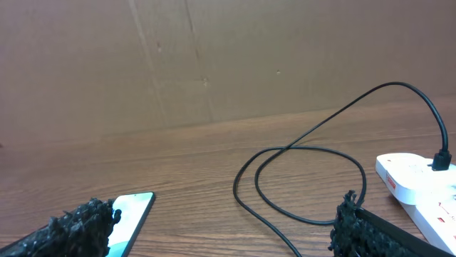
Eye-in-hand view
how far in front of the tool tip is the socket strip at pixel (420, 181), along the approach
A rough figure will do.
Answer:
Approximately 0.14 metres.
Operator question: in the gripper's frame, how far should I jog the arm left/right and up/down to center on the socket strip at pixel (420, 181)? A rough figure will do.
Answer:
Shift 0.22 metres to the right and 0.09 metres down.
